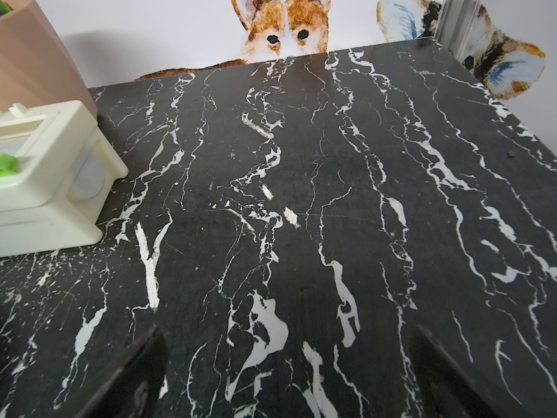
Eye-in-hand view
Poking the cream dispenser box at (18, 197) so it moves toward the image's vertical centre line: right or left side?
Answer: left
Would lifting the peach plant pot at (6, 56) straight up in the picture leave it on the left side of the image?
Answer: yes
